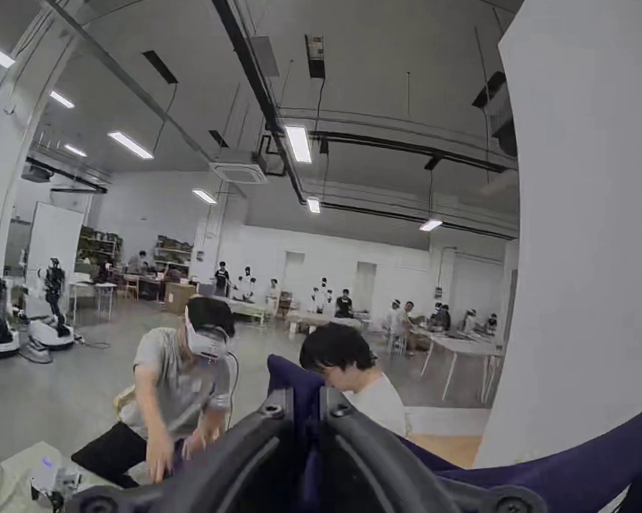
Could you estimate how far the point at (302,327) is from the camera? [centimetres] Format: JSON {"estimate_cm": 767.4}
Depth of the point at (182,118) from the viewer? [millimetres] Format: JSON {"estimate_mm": 6741}
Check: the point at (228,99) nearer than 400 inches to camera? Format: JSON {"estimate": true}
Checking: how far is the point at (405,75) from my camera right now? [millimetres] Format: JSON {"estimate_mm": 4592}
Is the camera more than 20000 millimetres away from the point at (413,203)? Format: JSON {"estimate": false}
